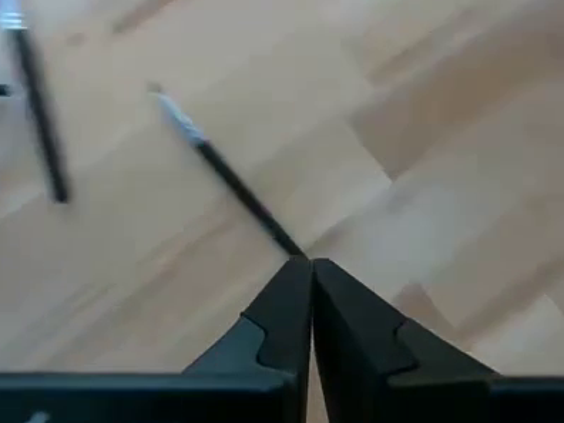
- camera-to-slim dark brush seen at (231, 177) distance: 21.5 cm
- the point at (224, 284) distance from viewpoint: 21.2 cm
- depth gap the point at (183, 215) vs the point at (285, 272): 11.7 cm
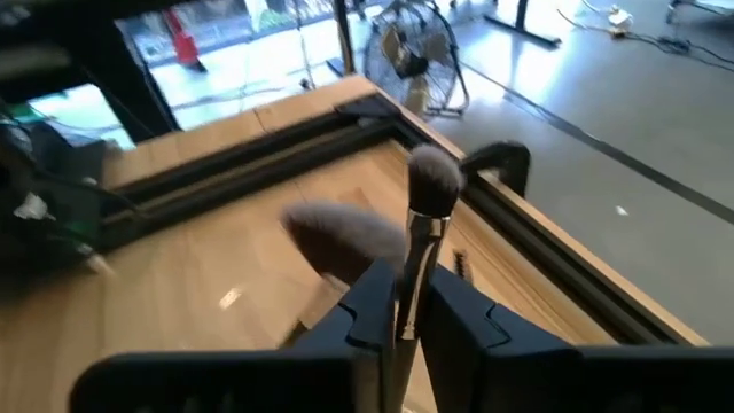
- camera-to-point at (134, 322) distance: 27.7 cm
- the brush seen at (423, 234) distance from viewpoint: 8.3 cm
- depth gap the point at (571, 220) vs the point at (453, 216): 108.9 cm
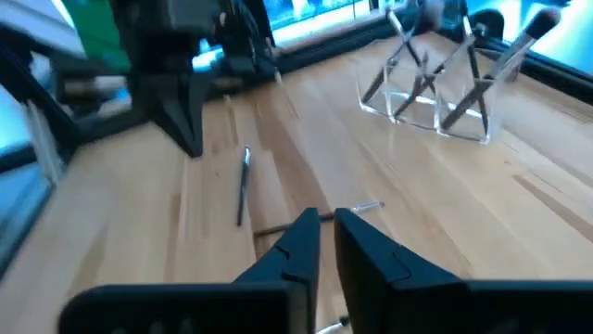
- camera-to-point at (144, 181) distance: 44.2 cm
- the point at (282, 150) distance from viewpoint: 41.7 cm
